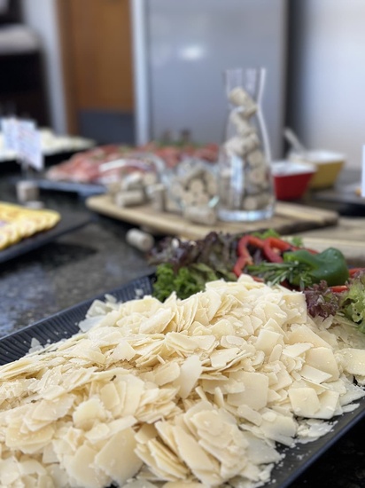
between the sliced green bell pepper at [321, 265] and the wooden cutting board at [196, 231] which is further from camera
wooden cutting board
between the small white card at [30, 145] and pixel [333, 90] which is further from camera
pixel [333, 90]
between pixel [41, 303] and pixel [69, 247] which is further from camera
pixel [69, 247]
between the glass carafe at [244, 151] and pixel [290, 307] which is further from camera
glass carafe at [244, 151]
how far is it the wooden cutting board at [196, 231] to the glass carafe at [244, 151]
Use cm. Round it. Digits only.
14
